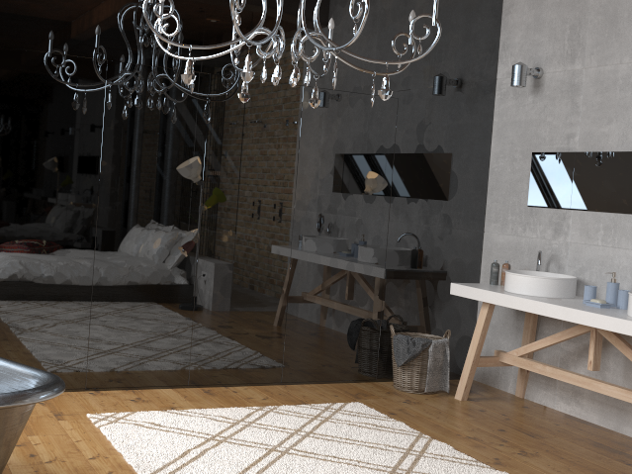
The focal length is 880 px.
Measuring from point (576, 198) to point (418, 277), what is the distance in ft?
4.03

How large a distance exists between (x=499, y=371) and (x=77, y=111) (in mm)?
3448

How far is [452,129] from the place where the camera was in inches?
251

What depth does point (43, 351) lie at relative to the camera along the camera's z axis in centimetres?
513

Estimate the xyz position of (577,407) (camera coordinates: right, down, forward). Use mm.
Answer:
(1658, 1082, 5710)

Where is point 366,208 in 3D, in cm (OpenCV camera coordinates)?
(35, -20, 610)

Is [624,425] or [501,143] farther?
[501,143]

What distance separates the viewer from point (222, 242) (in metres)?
5.61

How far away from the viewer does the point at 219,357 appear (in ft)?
18.6

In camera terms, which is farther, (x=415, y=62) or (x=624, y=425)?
(x=415, y=62)

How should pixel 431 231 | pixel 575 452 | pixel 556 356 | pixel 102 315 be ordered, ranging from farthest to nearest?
pixel 431 231, pixel 556 356, pixel 102 315, pixel 575 452

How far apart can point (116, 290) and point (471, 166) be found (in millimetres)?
2763

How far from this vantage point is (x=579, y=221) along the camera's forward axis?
576cm

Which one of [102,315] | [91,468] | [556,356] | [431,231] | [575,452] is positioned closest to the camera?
[91,468]

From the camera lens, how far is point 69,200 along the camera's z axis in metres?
5.13

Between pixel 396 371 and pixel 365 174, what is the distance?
1365mm

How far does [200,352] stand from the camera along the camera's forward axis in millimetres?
5602

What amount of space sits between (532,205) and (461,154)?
65cm

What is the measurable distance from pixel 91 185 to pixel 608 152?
3187 millimetres

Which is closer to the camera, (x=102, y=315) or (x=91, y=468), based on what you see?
(x=91, y=468)

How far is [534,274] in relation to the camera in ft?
19.3

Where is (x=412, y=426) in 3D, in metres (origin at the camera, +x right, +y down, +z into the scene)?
(0.56, 1.09, 5.12)

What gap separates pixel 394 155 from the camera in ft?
20.2
